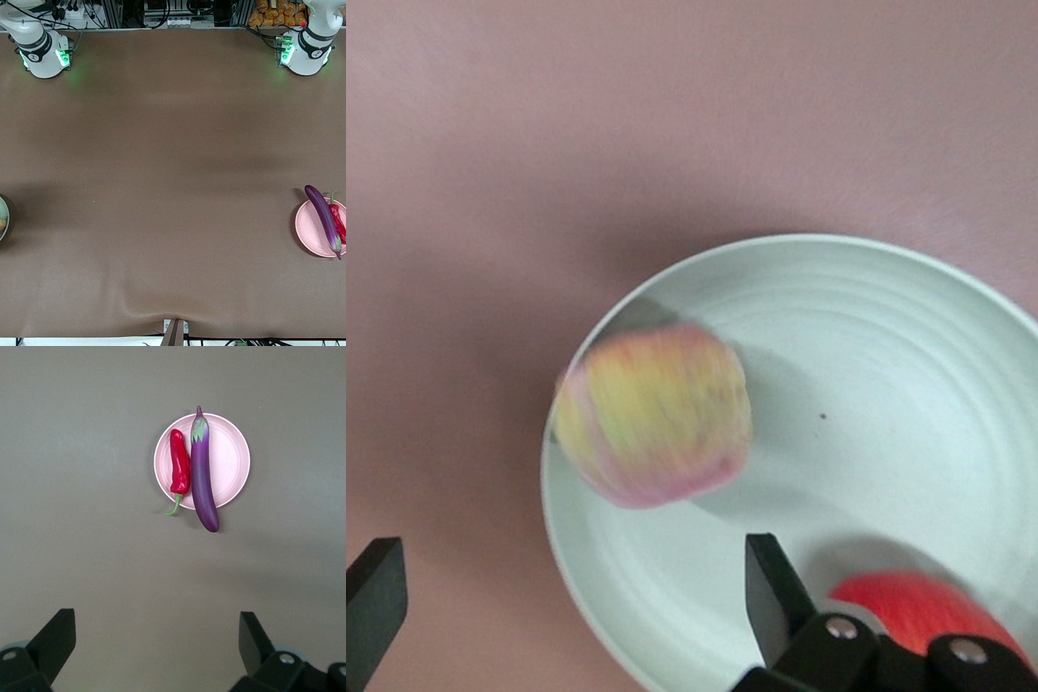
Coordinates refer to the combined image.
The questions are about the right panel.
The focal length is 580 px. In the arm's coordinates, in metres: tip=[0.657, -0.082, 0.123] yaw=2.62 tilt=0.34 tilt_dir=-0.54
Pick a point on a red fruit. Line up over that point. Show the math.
Red fruit: pixel (909, 616)
Where the gripper would land: (636, 475)
Offset right in the image ~ 0.097 m
Offset up in the image ~ -0.042 m
Image right, in the arm's axes = (cos(yaw), sin(yaw)) = (cos(2.62), sin(2.62)) = (-0.867, 0.498)
Image up, in the arm's axes = (-sin(yaw), cos(yaw)) = (-0.498, -0.867)
Move = offset right * image right + offset up * image up = 0.097 * (-0.867, 0.498) + (-0.042) * (-0.498, -0.867) = (-0.063, 0.085) m
Target = tip + move = (0.657, -0.082) + (-0.063, 0.085) = (0.594, 0.003) m
Distance to move = sqrt((-0.063)**2 + 0.085**2) = 0.106 m
Lined up already (within 0.02 m)? 0.106 >= 0.02, so no
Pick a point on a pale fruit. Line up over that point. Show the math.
Pale fruit: pixel (653, 415)
Where the gripper would land: (636, 475)
Offset right in the image ~ 0.008 m
Offset up in the image ~ 0.025 m
Image right, in the arm's axes = (cos(yaw), sin(yaw)) = (cos(2.62), sin(2.62)) = (-0.867, 0.498)
Image up, in the arm's axes = (-sin(yaw), cos(yaw)) = (-0.498, -0.867)
Move = offset right * image right + offset up * image up = 0.008 * (-0.867, 0.498) + 0.025 * (-0.498, -0.867) = (-0.019, -0.018) m
Target = tip + move = (0.657, -0.082) + (-0.019, -0.018) = (0.638, -0.100) m
Distance to move = sqrt((-0.019)**2 + (-0.018)**2) = 0.026 m
Lined up already (within 0.02 m)? 0.026 >= 0.02, so no
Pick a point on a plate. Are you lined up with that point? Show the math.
Plate: pixel (909, 377)
Where the gripper would land: (636, 475)
Offset right in the image ~ 0.101 m
Offset up in the image ~ 0.034 m
Image right, in the arm's axes = (cos(yaw), sin(yaw)) = (cos(2.62), sin(2.62)) = (-0.867, 0.498)
Image up, in the arm's axes = (-sin(yaw), cos(yaw)) = (-0.498, -0.867)
Move = offset right * image right + offset up * image up = 0.101 * (-0.867, 0.498) + 0.034 * (-0.498, -0.867) = (-0.104, 0.021) m
Target = tip + move = (0.657, -0.082) + (-0.104, 0.021) = (0.553, -0.061) m
Distance to move = sqrt((-0.104)**2 + 0.021**2) = 0.106 m
Lined up (within 0.02 m)? 0.106 >= 0.02, so no
